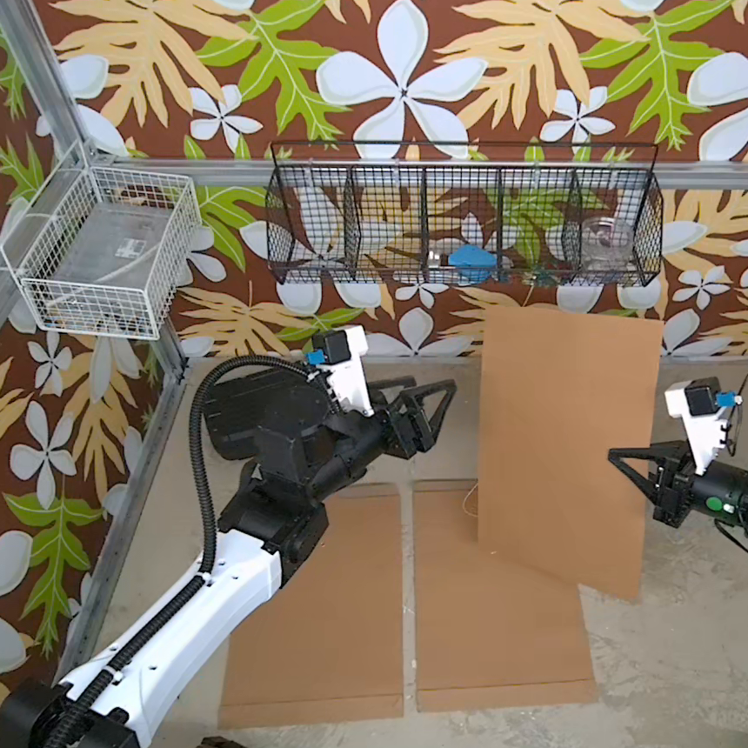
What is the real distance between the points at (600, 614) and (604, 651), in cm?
5.5
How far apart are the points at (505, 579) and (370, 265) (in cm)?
57.6
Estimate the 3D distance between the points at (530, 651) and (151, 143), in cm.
91.4
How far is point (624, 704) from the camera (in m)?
0.843
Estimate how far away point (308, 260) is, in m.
1.109
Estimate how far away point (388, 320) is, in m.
1.200
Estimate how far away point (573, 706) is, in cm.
84.2
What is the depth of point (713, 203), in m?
1.016
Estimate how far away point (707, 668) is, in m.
0.872
